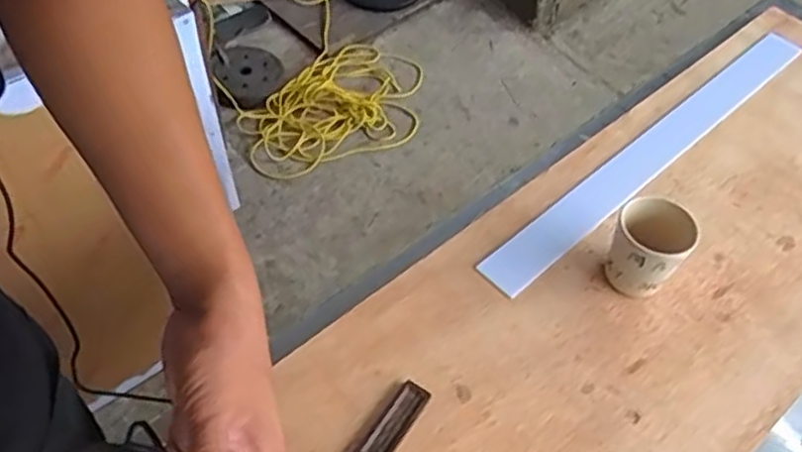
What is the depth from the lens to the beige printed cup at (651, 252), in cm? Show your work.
Edges: (645, 196), (645, 297)
Physical span parallel to the image plane ≈ 10.0 cm
Span in pixels = 297 - 196 = 101 px
Focal length ≈ 720 px
Distance = focal length · physical span / span in pixels = 720 · 10.0 / 101 = 71.3 cm
